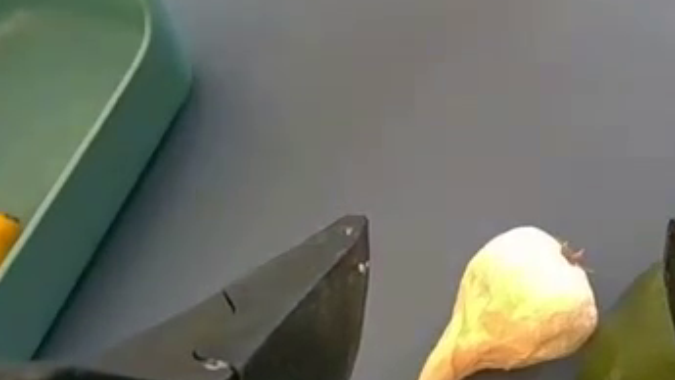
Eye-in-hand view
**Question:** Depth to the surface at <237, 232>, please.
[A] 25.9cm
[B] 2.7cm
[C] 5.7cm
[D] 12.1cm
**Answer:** [A] 25.9cm

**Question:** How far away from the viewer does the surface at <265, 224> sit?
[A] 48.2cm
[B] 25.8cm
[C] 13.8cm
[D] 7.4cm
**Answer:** [B] 25.8cm

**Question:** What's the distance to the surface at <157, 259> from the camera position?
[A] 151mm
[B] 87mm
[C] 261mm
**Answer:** [C] 261mm

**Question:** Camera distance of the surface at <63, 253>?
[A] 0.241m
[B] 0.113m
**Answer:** [A] 0.241m

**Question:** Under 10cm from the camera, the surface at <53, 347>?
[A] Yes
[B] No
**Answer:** [B] No

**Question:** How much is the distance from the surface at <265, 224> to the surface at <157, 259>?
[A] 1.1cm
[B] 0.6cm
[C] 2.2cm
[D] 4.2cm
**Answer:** [D] 4.2cm

